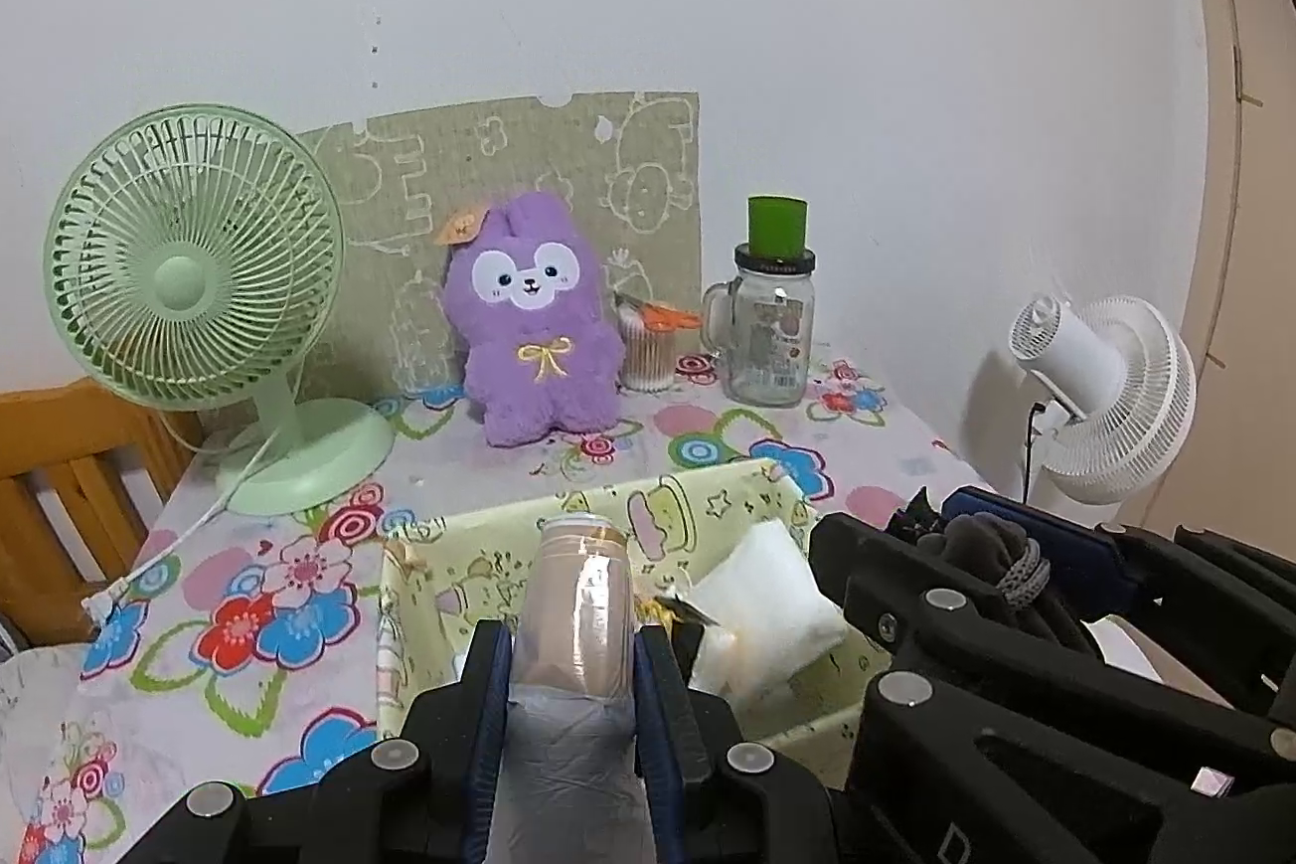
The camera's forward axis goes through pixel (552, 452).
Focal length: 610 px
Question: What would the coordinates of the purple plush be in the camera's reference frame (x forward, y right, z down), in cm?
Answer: (48.7, -2.4, -12.7)

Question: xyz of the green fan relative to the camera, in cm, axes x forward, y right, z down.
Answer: (30.8, -22.5, -13.2)

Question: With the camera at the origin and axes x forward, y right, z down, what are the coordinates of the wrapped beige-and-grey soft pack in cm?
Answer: (10.0, 0.2, 4.4)

